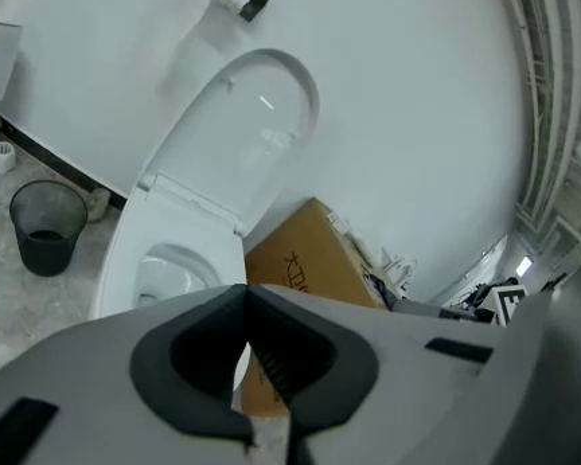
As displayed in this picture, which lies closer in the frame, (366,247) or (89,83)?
(89,83)

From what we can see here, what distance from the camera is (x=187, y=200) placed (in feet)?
1.69

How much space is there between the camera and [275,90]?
0.48 metres

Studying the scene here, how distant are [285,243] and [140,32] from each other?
1.07m

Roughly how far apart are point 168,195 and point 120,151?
43.4cm

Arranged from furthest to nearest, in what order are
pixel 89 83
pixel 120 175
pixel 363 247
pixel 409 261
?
pixel 409 261 → pixel 363 247 → pixel 120 175 → pixel 89 83

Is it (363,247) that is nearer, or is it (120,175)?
(120,175)

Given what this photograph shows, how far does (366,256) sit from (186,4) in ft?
4.19

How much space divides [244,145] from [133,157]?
1.712ft

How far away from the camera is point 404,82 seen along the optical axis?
0.75 meters

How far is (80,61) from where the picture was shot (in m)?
0.30

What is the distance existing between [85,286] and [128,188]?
18.40 inches

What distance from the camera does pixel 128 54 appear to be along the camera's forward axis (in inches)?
14.67

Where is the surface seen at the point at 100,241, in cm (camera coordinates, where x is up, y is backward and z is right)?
(-7.7, -63.1, -77.8)

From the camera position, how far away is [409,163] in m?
1.08

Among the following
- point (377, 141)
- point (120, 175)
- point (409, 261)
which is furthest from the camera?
point (409, 261)

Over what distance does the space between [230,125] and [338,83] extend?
0.51 metres

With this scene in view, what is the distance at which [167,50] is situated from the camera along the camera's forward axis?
0.42 m

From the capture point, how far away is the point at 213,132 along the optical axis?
0.47 meters

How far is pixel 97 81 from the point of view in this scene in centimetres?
38.5

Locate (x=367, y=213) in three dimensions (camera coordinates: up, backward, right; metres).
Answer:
(0.109, -1.256, 0.476)

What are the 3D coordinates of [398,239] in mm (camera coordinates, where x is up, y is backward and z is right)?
(-78, -1597, 850)

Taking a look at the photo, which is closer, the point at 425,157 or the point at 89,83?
the point at 89,83
